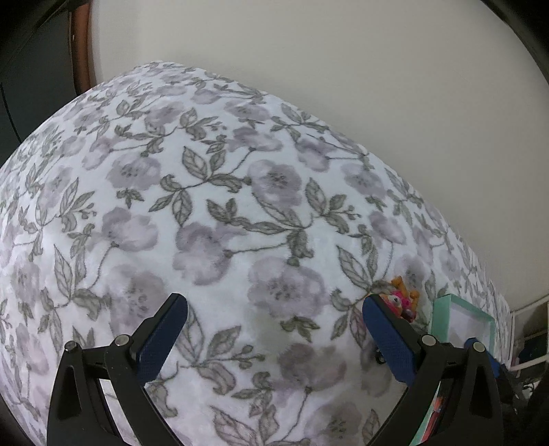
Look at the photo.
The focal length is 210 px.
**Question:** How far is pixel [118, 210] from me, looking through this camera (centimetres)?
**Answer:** It's 16.9 centimetres away.

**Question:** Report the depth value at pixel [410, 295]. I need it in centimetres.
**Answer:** About 19.3 centimetres from the camera.

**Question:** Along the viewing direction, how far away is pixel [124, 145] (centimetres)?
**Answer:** 20.4 centimetres or so.

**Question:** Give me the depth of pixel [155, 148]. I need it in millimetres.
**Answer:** Depth: 214 millimetres.

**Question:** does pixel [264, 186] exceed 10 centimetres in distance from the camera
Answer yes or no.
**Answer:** Yes

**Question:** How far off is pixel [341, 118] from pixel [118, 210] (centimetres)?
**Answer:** About 36.7 centimetres.

